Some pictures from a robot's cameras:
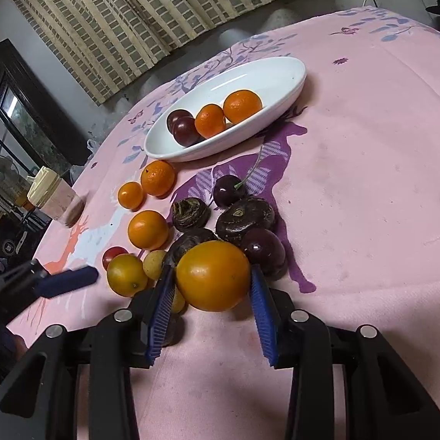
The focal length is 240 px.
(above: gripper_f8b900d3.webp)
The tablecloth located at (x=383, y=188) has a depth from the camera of 127 mm.
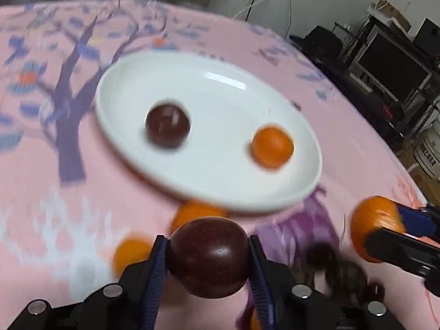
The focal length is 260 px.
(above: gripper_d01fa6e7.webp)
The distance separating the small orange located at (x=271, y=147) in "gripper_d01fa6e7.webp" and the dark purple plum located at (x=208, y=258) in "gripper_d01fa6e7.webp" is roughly 173 mm.
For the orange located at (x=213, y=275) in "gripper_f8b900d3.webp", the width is 37 mm.
